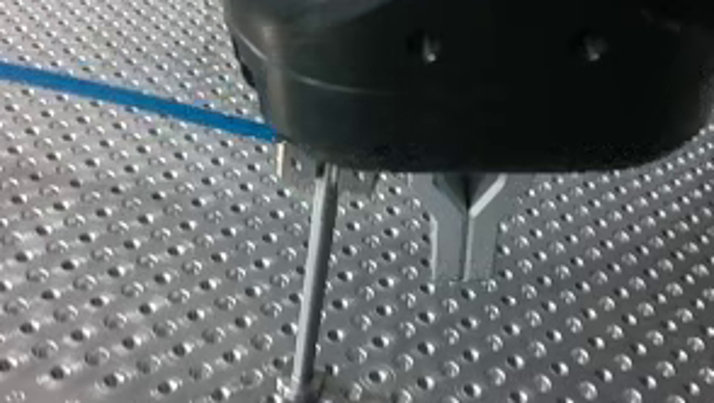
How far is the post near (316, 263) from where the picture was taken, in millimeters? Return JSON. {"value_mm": 250}
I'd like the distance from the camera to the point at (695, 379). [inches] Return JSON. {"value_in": 12.8}
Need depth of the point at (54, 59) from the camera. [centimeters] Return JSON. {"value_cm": 48.8}
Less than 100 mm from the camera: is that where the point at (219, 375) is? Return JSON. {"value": false}
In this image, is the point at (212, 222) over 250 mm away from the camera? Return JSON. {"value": true}
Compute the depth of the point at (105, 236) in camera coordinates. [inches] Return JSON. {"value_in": 14.0}
